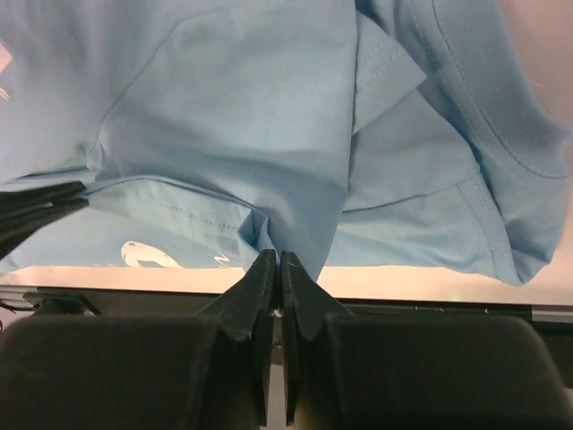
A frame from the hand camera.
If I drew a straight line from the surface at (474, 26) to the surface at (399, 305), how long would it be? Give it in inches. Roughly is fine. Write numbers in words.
eight inches
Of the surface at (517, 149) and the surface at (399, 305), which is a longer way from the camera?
the surface at (399, 305)
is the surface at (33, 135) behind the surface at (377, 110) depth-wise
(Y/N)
Y
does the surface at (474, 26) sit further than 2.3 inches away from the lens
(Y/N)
Y
